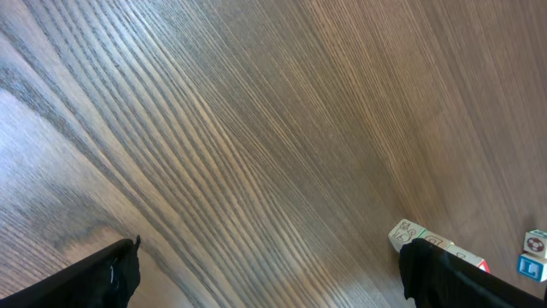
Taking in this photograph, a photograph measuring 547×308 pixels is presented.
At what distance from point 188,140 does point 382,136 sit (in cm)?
19.7

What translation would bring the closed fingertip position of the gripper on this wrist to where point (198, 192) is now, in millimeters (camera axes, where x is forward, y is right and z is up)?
(135, -62, 2)

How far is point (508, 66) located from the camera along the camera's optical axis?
0.352m

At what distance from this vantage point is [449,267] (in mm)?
73

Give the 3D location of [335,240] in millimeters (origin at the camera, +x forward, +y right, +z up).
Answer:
(292, 65, -90)

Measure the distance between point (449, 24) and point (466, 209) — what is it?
0.234 m

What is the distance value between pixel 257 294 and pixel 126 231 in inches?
5.34

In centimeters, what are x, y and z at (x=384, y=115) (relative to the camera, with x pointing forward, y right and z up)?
(28.9, 11.5, 4.2)

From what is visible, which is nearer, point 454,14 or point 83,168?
point 83,168

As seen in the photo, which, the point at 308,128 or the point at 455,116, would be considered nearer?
the point at 308,128

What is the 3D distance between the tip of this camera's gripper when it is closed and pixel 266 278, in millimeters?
193

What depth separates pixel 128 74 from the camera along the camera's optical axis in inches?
7.78

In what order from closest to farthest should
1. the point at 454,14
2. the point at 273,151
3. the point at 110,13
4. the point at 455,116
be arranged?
1. the point at 110,13
2. the point at 273,151
3. the point at 454,14
4. the point at 455,116

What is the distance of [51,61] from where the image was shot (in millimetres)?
180

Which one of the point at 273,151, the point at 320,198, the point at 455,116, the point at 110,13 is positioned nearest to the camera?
the point at 110,13

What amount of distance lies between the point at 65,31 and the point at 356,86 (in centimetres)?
23.7

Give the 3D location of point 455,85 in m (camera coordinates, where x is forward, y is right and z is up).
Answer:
(0.322, 0.213, 0.082)

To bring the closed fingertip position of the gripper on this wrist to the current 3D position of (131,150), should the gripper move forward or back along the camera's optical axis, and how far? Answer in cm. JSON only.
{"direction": "forward", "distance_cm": 11.1}

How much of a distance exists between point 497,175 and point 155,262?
44.0 centimetres

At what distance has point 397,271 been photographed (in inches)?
13.20

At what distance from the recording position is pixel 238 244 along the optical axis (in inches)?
9.88

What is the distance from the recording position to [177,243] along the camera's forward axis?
9.08 inches

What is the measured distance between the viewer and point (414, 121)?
1.006ft

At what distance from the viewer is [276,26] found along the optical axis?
0.232m

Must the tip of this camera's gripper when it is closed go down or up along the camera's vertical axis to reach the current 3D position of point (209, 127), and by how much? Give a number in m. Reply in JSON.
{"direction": "up", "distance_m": 0.056}

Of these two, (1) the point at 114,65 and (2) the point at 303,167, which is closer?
(1) the point at 114,65

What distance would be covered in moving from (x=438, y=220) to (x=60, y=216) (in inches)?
15.48
